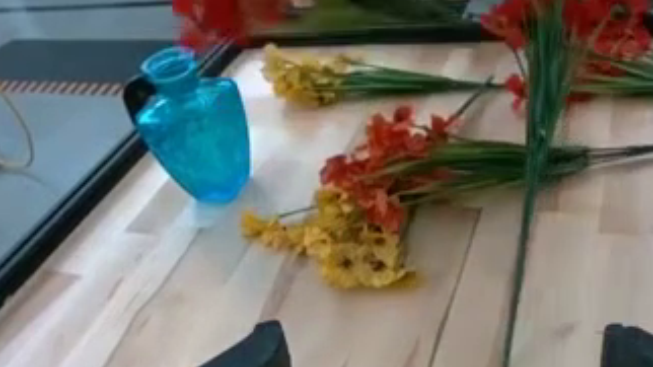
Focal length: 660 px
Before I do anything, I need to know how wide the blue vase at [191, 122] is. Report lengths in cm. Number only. 12.4
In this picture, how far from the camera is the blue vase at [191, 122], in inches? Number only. 20.8
